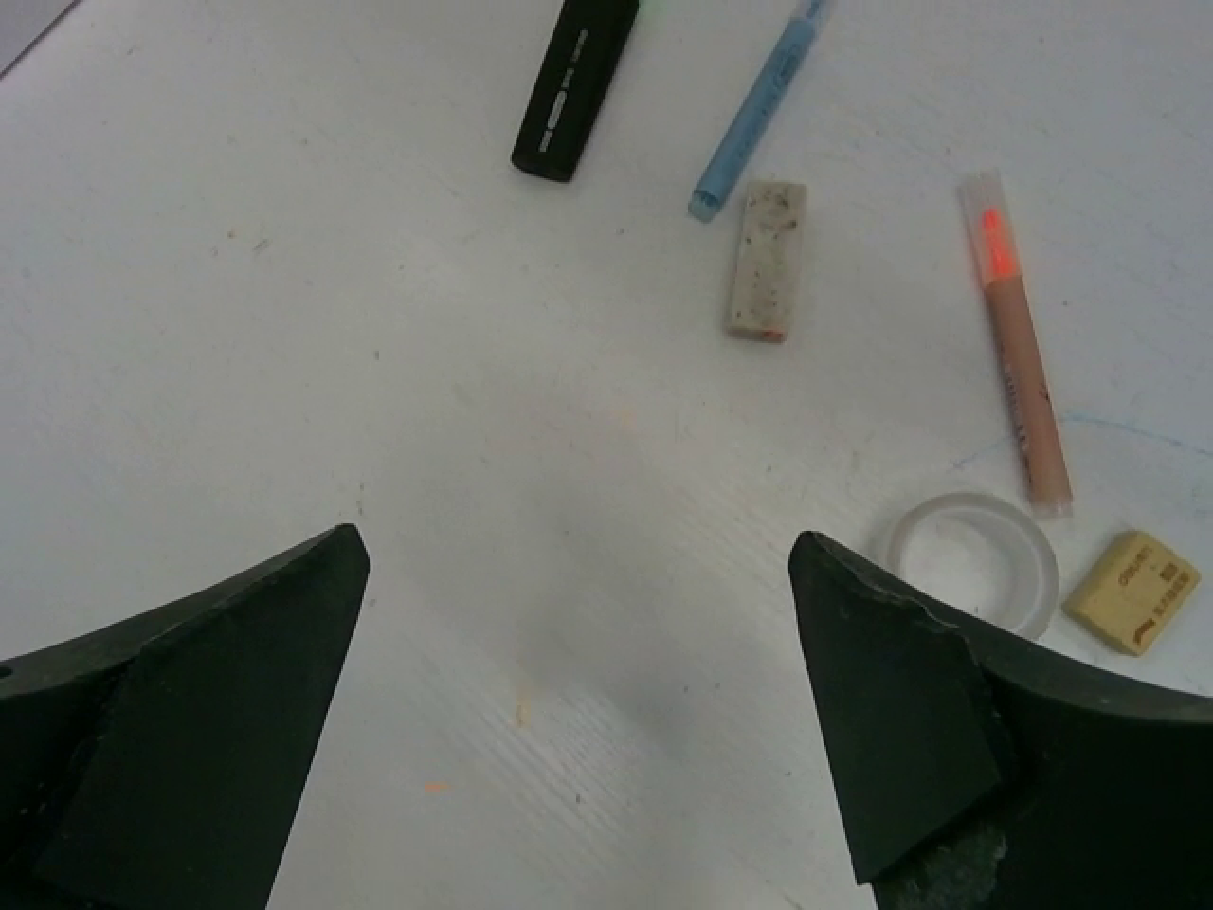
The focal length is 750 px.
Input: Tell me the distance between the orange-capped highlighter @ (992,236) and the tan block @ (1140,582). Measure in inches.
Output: 4.7in
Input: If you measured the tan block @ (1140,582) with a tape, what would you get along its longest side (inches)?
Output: 1.4in
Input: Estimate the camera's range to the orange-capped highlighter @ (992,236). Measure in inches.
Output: 9.8in
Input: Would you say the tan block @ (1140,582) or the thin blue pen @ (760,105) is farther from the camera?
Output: the thin blue pen
